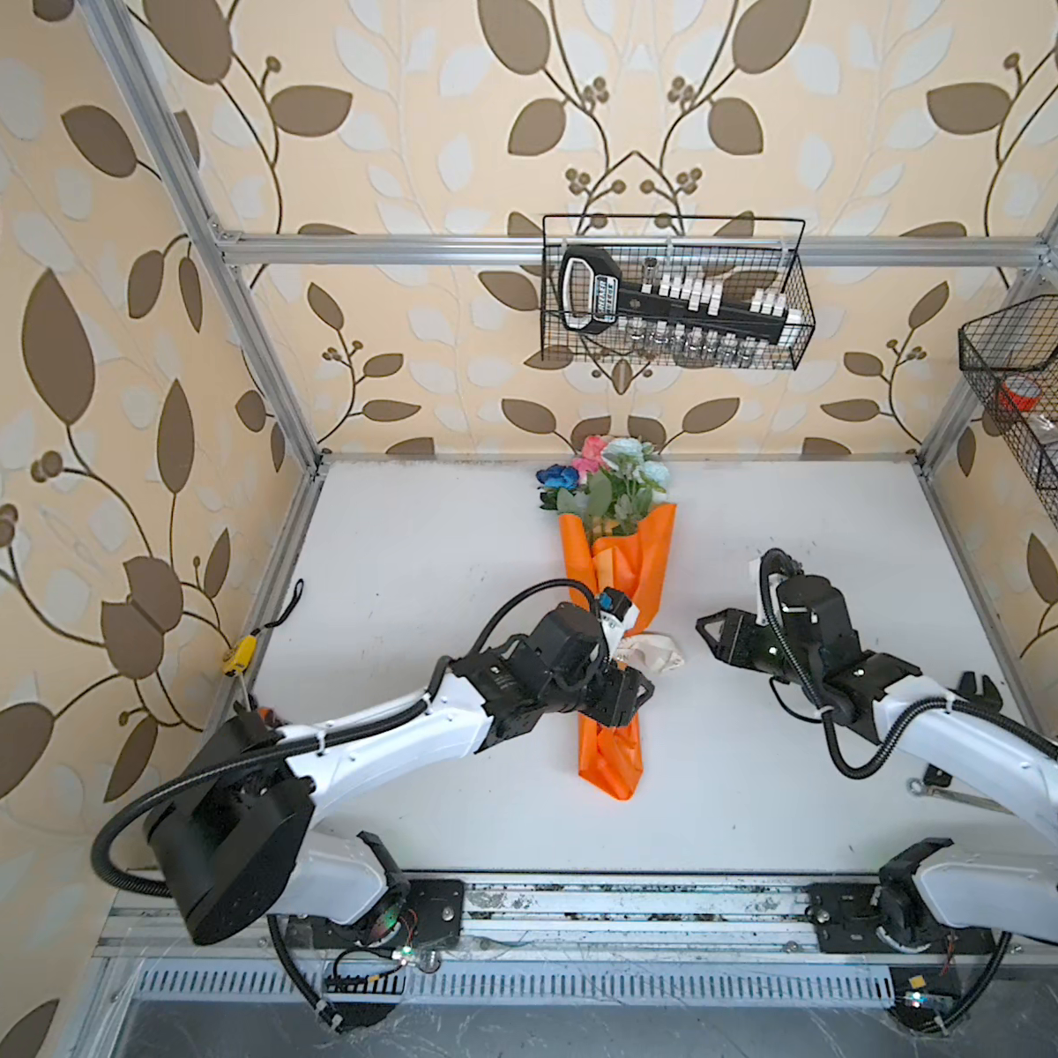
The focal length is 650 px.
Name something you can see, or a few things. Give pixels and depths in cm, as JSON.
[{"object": "yellow tape measure", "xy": [240, 659], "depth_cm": 97.5}]
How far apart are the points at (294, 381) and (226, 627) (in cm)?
43.6
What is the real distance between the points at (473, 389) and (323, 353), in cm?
25.6
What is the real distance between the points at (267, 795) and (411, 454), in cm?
86.5
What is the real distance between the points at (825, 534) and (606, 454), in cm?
40.5
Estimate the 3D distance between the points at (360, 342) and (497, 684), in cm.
71.5
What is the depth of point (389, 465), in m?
1.24
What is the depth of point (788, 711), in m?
0.77
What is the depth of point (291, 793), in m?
0.43
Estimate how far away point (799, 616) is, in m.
0.67
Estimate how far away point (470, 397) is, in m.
1.16
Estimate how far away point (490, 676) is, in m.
0.62
